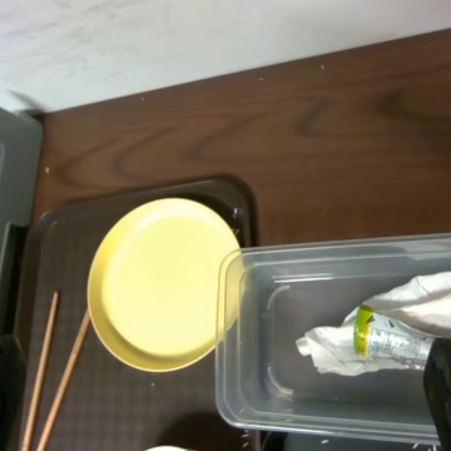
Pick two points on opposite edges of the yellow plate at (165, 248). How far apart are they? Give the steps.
Actual span ≈ 18.6 cm
Edge pixels: (137, 367), (179, 199)
Span in pixels = sqrt((179 - 137)^2 + (367 - 199)^2) = 173 px
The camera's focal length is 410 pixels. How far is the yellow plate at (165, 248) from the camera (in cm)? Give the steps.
Depth = focal length * actual span / span in pixels = 410 * 18.6 / 173 = 44.1 cm
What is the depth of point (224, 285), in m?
0.329
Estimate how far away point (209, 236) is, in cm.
44.8
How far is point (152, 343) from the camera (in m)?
0.437
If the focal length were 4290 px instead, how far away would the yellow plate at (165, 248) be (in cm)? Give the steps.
Depth = focal length * actual span / span in pixels = 4290 * 18.6 / 173 = 461.2 cm
